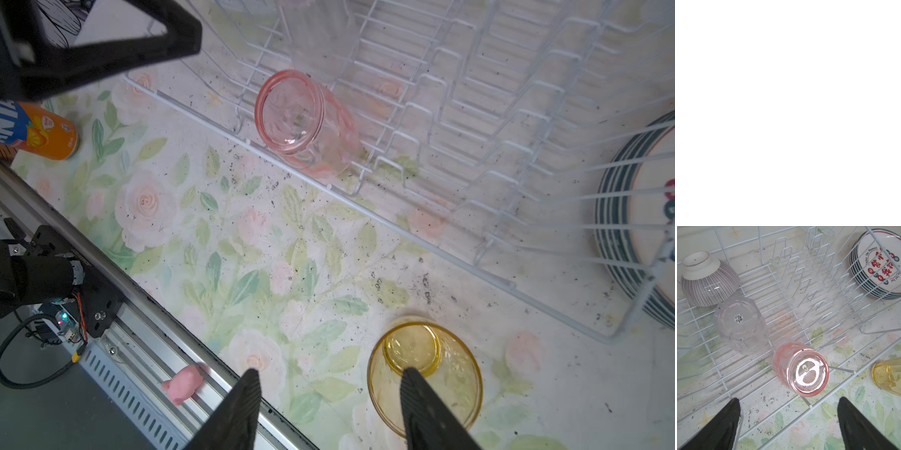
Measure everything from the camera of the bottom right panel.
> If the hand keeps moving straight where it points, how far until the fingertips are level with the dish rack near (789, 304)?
That'd be 259 mm.
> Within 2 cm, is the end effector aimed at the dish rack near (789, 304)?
Yes.
